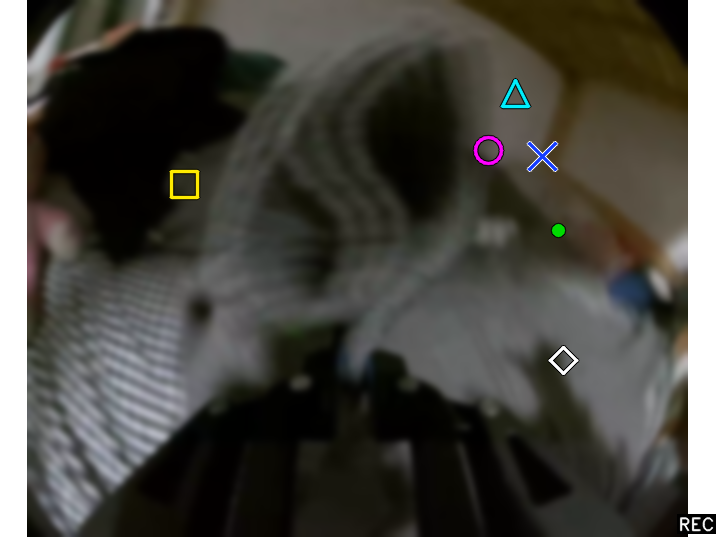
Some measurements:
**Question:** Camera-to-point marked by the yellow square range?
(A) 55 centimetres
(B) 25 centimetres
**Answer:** B

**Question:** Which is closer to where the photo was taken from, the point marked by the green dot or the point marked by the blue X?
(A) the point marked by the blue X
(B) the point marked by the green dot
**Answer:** B

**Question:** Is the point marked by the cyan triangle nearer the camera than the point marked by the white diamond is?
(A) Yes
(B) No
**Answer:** B

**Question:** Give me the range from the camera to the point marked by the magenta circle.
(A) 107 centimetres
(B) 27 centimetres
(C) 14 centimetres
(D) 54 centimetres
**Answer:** A

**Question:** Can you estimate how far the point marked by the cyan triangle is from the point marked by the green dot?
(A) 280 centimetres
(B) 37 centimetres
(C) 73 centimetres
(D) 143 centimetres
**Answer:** C

